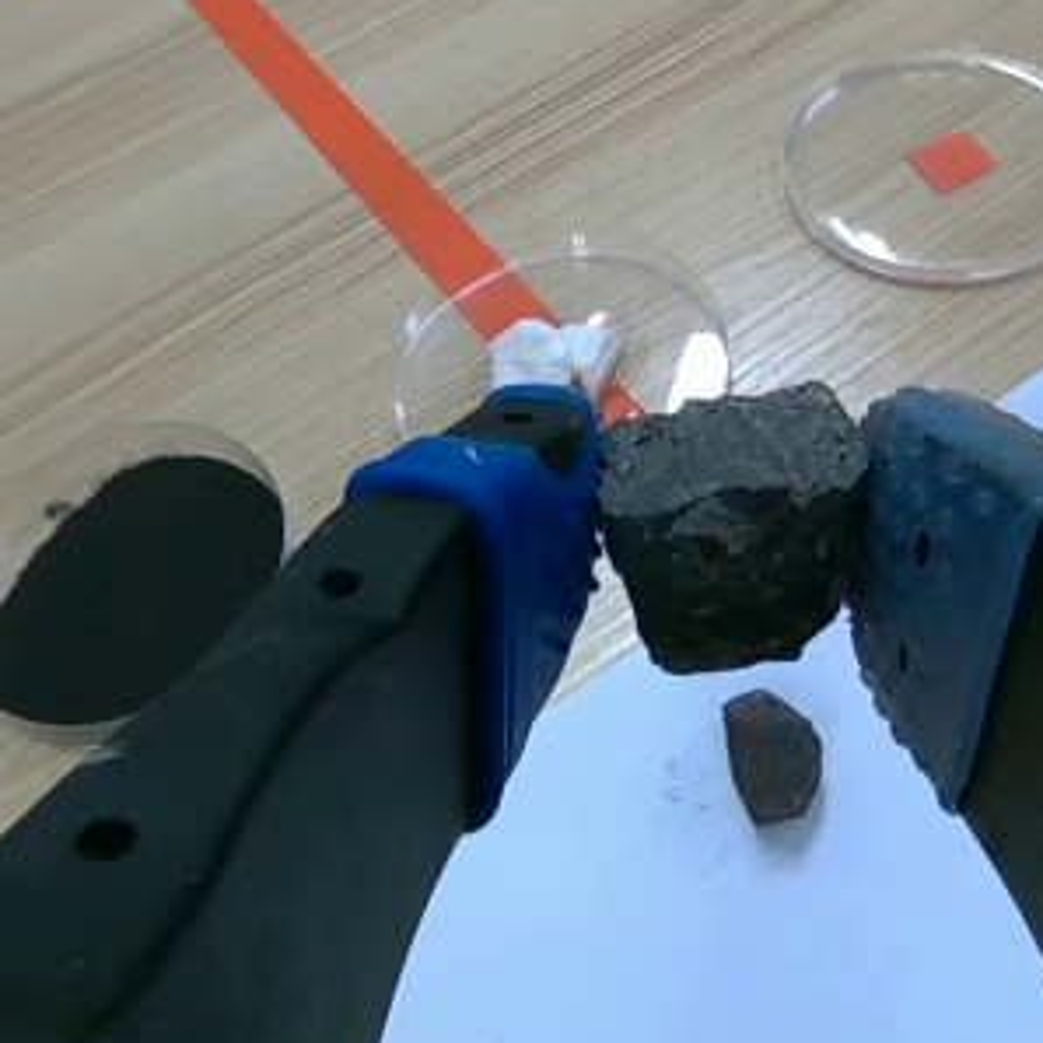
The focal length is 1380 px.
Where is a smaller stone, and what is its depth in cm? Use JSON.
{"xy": [775, 743], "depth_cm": 28.5}
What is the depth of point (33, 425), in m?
0.392
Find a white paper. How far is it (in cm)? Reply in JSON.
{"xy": [687, 1027], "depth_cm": 27.2}
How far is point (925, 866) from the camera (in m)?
0.284
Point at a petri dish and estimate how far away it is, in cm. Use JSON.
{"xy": [946, 166], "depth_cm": 40.0}
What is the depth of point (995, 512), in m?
0.111
